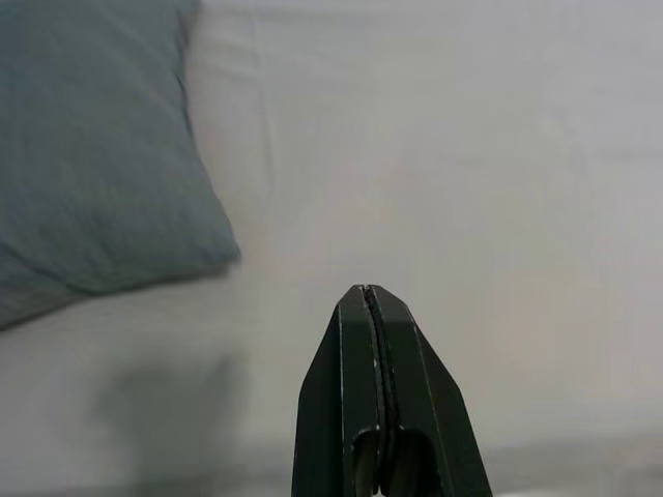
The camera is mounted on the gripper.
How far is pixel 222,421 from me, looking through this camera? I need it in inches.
11.0 in.
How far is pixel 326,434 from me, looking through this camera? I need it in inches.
2.6 in.
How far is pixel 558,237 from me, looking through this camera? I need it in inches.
12.4 in.
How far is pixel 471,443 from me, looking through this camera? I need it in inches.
2.6 in.
